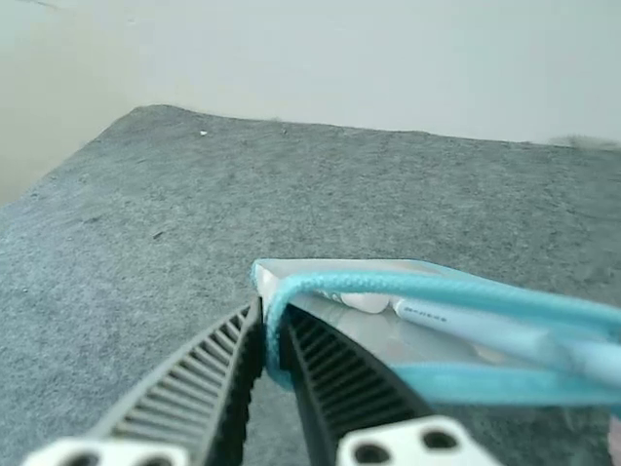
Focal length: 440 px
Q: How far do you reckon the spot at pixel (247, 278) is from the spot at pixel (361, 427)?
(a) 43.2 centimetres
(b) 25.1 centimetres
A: b
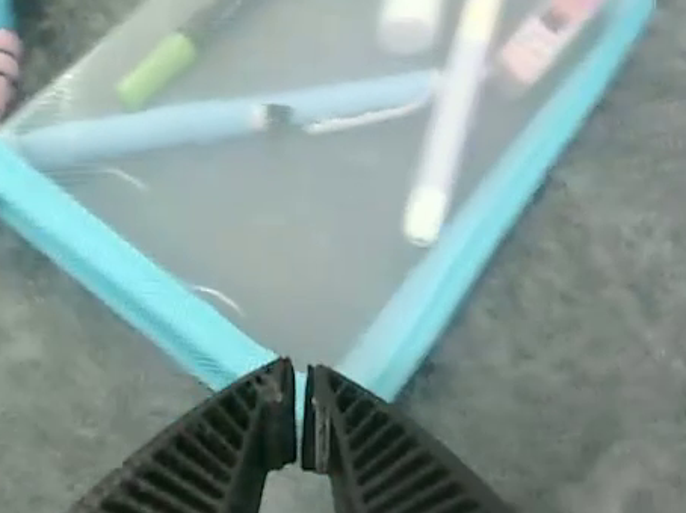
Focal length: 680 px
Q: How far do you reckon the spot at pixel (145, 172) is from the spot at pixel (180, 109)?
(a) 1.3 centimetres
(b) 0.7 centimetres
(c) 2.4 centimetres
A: c
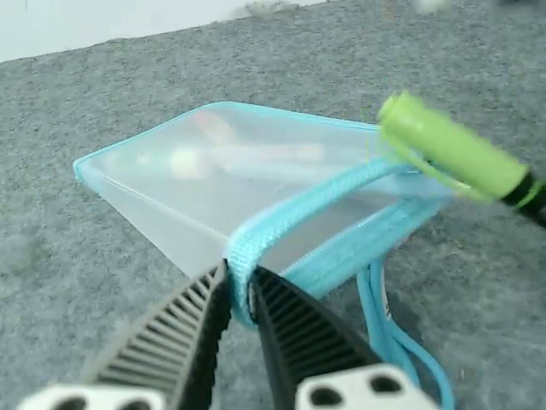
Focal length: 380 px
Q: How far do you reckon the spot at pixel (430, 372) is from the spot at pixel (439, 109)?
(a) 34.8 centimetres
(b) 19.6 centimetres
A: b
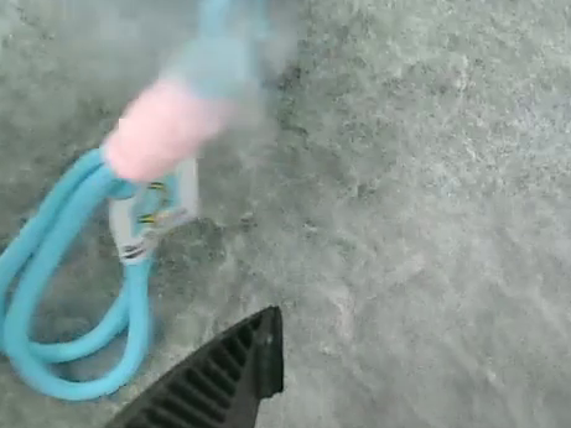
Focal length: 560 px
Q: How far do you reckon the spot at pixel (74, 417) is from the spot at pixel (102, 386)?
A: 1.2 centimetres
